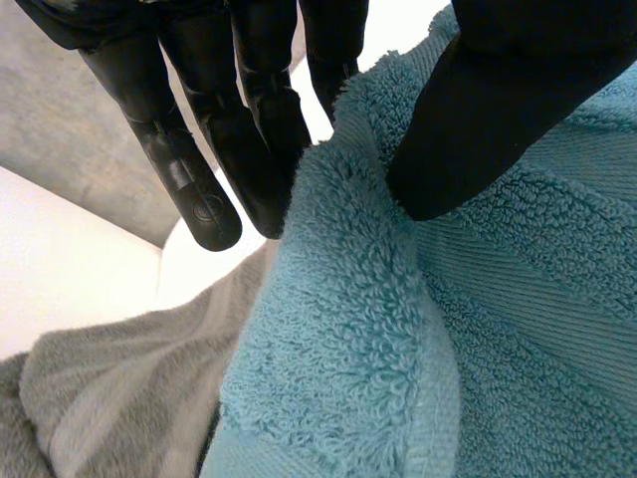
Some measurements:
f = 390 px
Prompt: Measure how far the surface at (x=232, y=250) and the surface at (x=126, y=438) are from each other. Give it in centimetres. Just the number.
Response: 21.4

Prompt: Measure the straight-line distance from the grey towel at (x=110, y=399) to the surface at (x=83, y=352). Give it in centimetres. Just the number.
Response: 8.2

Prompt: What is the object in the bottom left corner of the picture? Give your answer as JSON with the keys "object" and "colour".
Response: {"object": "fuzzy cloth, like a towel", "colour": "grey-brown"}

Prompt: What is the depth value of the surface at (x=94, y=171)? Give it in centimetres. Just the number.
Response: 57.8

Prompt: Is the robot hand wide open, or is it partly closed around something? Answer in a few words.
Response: Partly closed around something

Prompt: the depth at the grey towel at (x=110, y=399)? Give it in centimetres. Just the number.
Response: 23.3

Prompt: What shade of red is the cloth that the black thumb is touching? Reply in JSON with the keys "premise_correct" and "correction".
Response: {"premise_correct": false, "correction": "The cloth the thumb is touching is blue, not red."}

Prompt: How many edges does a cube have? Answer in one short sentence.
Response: A cube has twelve edges.

